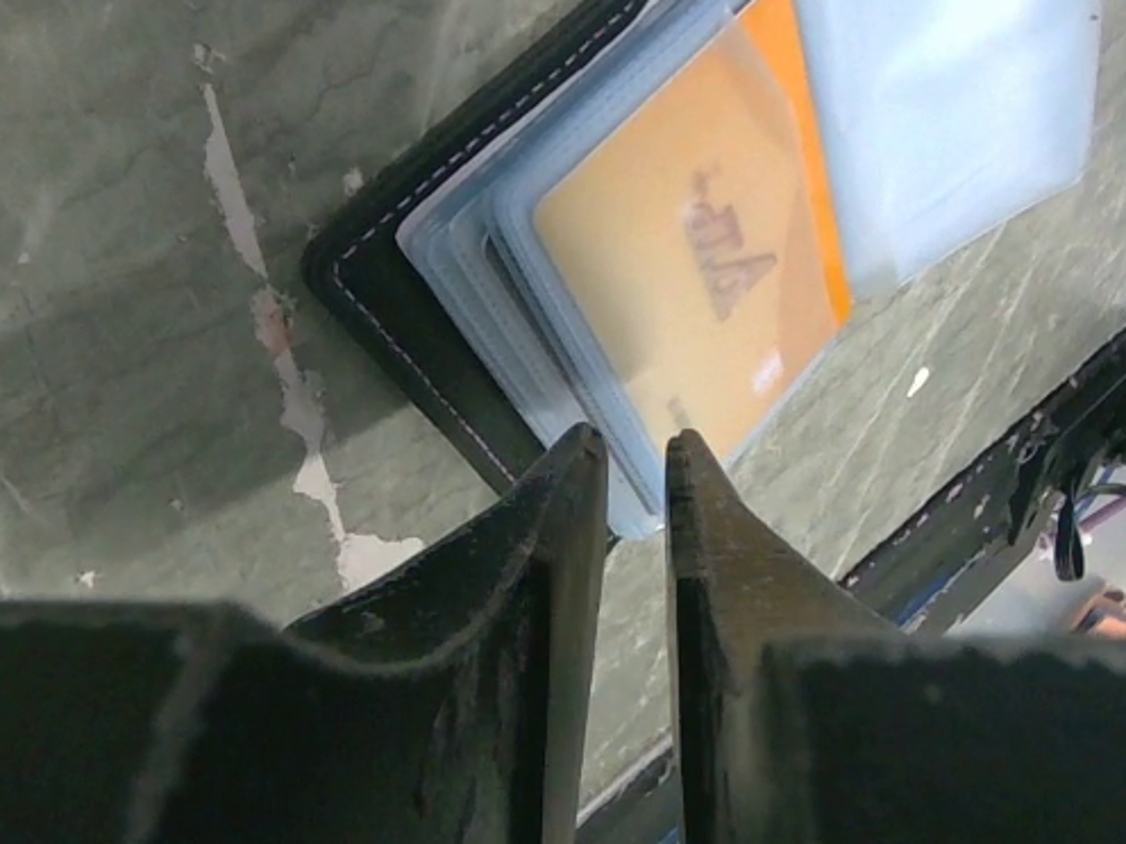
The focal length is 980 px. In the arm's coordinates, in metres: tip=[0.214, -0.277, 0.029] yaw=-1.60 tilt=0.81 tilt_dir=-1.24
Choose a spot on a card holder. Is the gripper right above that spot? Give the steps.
Card holder: at (425, 314)
Going straight down, the gripper lands at: (584, 404)
Gap right in the picture ≈ -0.021 m
Gap up in the picture ≈ 0.023 m
Picture right, in the arm's axes = (cos(yaw), sin(yaw)) = (cos(-1.60), sin(-1.60)) = (-0.029, -1.000)
Picture up, in the arm's axes = (-sin(yaw), cos(yaw)) = (1.000, -0.029)
Move = gap right × picture right + gap up × picture up = -0.021 × (-0.029, -1.000) + 0.023 × (1.000, -0.029) = (0.024, 0.020) m
New position = tip + move = (0.214, -0.277) + (0.024, 0.020) = (0.238, -0.257) m
Distance to move = √(0.024² + 0.020²) = 0.031 m
Lined up (within 0.02 m)? 0.031 ≥ 0.02, so no
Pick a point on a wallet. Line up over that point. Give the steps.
Wallet: at (793, 110)
Going straight down, the gripper lands at: (584, 404)
Gap right in the picture ≈ 0.045 m
Gap up in the picture ≈ 0.036 m
Picture right, in the arm's axes = (cos(yaw), sin(yaw)) = (cos(-1.60), sin(-1.60)) = (-0.029, -1.000)
Picture up, in the arm's axes = (-sin(yaw), cos(yaw)) = (1.000, -0.029)
Move = gap right × picture right + gap up × picture up = 0.045 × (-0.029, -1.000) + 0.036 × (1.000, -0.029) = (0.035, -0.046) m
New position = tip + move = (0.214, -0.277) + (0.035, -0.046) = (0.249, -0.323) m
Distance to move = √(0.035² + (-0.046)²) = 0.058 m
Lined up before moving (within 0.02 m)? 0.058 ≥ 0.02, so no
